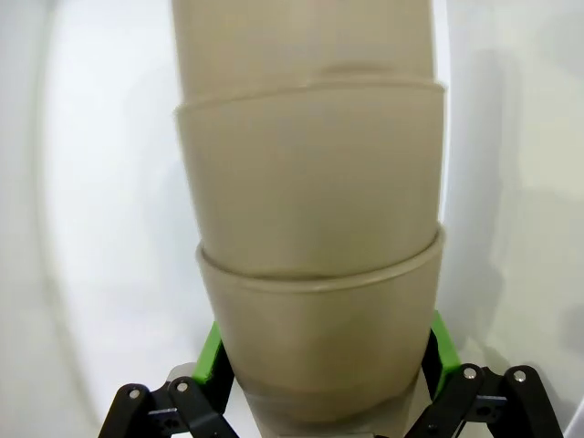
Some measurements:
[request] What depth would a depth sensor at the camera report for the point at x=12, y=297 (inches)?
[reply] 5.8 in
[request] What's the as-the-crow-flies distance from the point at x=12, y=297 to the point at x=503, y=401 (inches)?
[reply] 9.7 in
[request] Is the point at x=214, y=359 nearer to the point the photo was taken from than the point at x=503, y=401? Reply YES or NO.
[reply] NO
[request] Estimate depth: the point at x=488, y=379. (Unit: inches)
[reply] 3.3 in
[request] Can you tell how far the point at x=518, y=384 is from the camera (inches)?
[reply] 3.0 in
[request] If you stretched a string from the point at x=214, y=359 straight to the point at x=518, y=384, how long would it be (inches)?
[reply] 3.9 in
